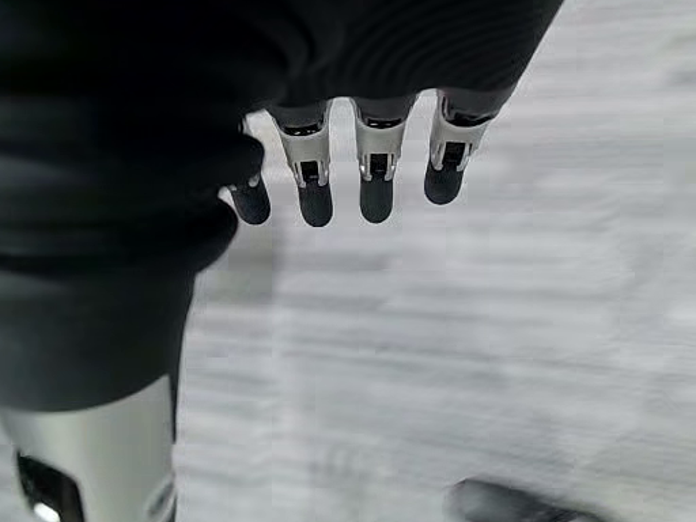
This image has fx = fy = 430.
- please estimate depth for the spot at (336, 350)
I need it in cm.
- 66.3 centimeters
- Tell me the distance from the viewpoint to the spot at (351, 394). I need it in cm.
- 64.2 centimeters
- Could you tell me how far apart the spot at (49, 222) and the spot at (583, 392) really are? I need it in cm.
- 65.3 centimeters
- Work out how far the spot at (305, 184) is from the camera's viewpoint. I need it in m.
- 0.180 meters
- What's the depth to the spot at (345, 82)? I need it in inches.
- 3.4 inches
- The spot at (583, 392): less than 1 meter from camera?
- yes
